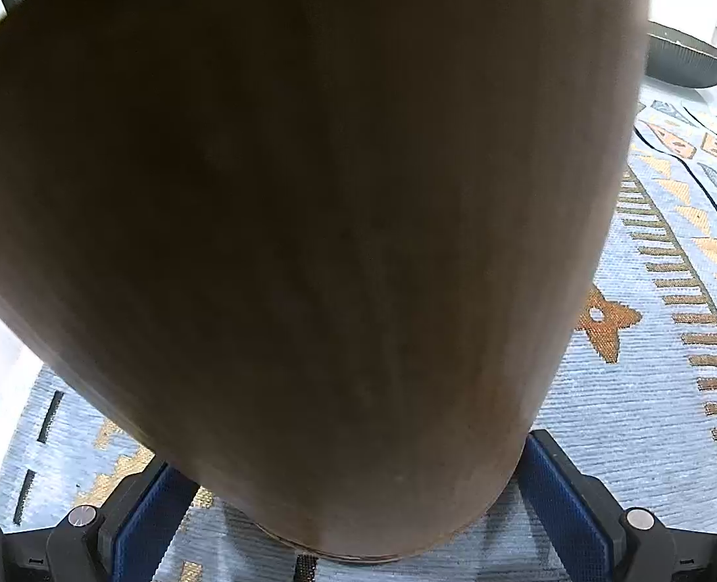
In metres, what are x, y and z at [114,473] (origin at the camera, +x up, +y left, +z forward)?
(-0.061, 0.084, 0.112)

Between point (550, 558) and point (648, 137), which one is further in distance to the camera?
point (648, 137)

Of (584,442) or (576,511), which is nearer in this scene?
(576,511)

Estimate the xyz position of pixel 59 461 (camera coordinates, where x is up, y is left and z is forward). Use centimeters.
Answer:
(-6.3, 11.7, 11.8)

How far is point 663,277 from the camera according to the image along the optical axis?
0.143 meters

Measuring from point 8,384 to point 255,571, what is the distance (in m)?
0.167

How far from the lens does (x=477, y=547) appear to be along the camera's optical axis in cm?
9.0

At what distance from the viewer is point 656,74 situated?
38.2 centimetres

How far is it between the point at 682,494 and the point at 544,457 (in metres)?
0.054

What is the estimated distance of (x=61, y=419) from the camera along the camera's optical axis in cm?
13.4

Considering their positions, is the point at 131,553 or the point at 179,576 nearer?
the point at 131,553

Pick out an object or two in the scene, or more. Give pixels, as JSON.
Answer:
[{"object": "dark bowl", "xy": [682, 56]}, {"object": "wooden cup", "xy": [293, 209]}]

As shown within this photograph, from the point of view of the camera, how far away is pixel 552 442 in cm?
9.6

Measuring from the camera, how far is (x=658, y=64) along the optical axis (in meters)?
0.358

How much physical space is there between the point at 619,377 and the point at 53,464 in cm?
21.1

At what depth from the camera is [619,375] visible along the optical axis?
11.8 cm

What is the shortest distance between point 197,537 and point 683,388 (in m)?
0.168

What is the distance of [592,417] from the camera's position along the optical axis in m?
0.110
